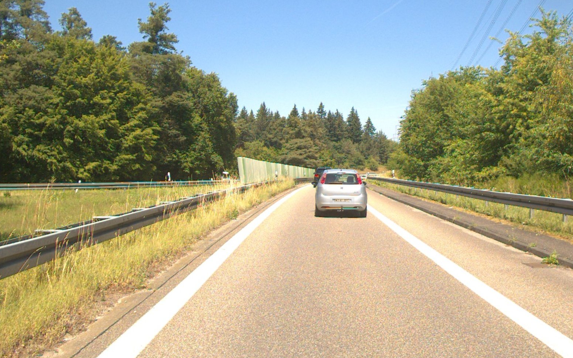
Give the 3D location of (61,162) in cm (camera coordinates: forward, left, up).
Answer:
(6279, 2322, 169)

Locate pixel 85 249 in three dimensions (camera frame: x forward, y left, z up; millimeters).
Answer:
(7572, 2503, -831)

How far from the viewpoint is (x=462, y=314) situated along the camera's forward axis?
6380 mm

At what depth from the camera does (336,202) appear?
1784 cm

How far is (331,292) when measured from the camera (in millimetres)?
7448

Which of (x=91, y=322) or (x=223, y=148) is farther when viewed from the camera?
(x=223, y=148)

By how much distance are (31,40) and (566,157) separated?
5557 cm

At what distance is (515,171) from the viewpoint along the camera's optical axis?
31.8 meters

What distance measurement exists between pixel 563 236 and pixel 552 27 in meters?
26.3

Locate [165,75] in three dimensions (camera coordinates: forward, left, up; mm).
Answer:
(69911, 14143, 11528)

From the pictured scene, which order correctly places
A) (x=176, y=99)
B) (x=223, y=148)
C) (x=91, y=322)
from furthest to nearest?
(x=223, y=148) > (x=176, y=99) > (x=91, y=322)

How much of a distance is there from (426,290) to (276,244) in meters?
4.85

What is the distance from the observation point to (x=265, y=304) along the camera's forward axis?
6.93m

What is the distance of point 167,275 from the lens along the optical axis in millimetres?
8486

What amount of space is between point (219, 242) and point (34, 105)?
5281 centimetres

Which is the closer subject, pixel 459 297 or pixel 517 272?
pixel 459 297

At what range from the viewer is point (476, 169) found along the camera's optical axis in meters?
35.5

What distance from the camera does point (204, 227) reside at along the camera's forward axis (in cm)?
1351

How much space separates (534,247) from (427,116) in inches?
1707

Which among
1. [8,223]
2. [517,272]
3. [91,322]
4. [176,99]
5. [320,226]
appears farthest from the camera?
[176,99]

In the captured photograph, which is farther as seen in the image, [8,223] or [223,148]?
[223,148]

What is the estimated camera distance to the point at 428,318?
245 inches

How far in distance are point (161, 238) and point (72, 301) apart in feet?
14.7
